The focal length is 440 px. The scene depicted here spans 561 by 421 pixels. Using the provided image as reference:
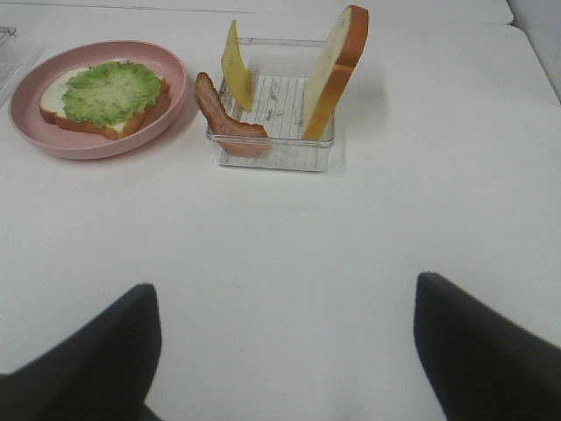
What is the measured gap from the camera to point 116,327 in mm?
92

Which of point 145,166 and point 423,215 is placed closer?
point 423,215

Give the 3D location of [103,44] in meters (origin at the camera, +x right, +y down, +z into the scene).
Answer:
(-0.236, -0.200, 0.590)

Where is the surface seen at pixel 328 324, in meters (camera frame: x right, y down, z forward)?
(0.040, 0.108, 0.365)

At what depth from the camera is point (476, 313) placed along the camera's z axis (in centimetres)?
9.4

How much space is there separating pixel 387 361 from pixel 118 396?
29.2 centimetres

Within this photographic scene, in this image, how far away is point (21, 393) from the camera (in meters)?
0.07

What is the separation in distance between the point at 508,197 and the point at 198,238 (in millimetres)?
316

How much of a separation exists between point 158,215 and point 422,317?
1.193 feet

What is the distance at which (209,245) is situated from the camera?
417 millimetres

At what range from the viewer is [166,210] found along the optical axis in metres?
0.45

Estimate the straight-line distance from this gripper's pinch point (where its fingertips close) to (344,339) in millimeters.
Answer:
256

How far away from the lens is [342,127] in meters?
0.52

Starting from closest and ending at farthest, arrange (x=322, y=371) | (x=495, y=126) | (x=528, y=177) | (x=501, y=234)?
(x=322, y=371) → (x=501, y=234) → (x=528, y=177) → (x=495, y=126)

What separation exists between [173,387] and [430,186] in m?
0.31

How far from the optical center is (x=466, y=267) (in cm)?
39.9

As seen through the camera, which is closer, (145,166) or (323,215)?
(323,215)

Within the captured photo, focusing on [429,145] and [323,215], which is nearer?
[323,215]

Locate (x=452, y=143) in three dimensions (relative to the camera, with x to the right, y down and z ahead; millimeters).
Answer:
(197, -58, 504)

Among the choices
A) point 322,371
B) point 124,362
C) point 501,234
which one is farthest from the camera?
point 501,234

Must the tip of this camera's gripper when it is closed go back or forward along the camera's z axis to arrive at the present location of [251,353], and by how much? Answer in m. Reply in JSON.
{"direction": "forward", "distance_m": 0.230}

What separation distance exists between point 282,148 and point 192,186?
0.10 meters

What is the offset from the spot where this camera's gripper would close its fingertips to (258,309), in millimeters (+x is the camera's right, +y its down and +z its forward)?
(-19, 67, 254)

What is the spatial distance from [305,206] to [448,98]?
0.25 m

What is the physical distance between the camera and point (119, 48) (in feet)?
1.95

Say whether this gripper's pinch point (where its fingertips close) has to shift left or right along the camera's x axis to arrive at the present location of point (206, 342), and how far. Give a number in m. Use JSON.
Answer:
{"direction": "left", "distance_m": 0.060}

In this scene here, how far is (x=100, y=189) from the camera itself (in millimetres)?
465
